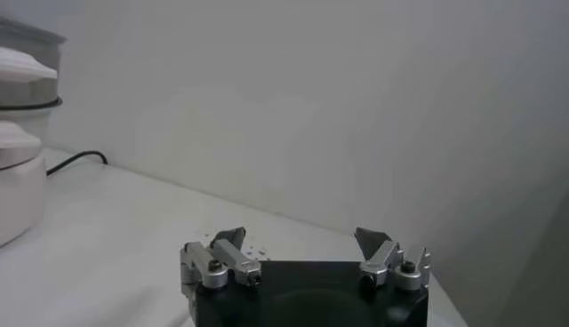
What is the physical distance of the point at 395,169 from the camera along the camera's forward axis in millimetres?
511

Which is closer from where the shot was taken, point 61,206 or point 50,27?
point 61,206

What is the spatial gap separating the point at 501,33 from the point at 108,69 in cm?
68.1

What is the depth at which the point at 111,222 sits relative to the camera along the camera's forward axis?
1.294 feet

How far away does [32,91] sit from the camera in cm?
27.2

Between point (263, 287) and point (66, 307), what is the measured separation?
8.75 inches

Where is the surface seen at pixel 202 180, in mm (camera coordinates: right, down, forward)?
(-166, 31, 565)

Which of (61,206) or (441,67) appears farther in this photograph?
(441,67)

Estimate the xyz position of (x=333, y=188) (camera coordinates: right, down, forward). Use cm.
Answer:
(8.4, 4.4, 53.4)

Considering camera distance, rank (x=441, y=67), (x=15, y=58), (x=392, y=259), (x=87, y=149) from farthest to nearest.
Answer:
(x=87, y=149) → (x=441, y=67) → (x=15, y=58) → (x=392, y=259)

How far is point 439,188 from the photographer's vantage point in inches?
20.03

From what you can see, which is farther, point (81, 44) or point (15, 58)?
point (81, 44)

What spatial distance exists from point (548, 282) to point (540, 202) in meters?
0.156

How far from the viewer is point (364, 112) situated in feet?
1.629

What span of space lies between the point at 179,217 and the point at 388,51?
0.428m

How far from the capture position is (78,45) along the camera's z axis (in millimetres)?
553

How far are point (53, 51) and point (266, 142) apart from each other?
0.318 m

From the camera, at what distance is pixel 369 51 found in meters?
0.474

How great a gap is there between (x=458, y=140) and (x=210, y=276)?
0.484 meters

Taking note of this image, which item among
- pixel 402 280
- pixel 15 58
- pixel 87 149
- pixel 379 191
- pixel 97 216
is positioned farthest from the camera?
pixel 87 149

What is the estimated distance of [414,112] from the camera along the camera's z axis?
1.593 feet

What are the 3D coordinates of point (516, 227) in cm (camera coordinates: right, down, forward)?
(40.2, 11.1, 50.6)

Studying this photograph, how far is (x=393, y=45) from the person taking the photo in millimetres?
468
